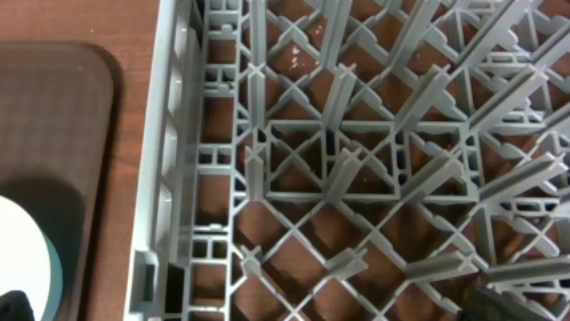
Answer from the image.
Depth of the point at (x=525, y=52) from the viewer?
A: 7.3 in
B: 13.7 in
C: 3.9 in
Answer: B
I need the actual distance from the point at (x=408, y=269) to the point at (x=16, y=23), not the on-screen one.
A: 31.9 in
B: 6.9 in
C: 68.9 in
D: 14.8 in
Answer: D
How far is the point at (x=386, y=236) from where the picture was taken?
A: 24.5 in
B: 12.1 in
Answer: B
What depth does the camera see the point at (x=401, y=303) at?
A: 24.2 in
B: 11.6 in
C: 34.8 in
D: 16.8 in
Answer: B
How far apart are the point at (x=388, y=69) and the point at (x=386, y=236) in real space, point to point?
A: 9.1 in
B: 5.0 in
Answer: B
What is the depth value of the point at (x=408, y=269)?
A: 113.6 in
B: 24.4 in
C: 11.3 in
D: 52.7 in
Answer: C
What is the distance between the camera and the point at (x=469, y=173)?
A: 12.4 in
B: 5.8 in
Answer: A
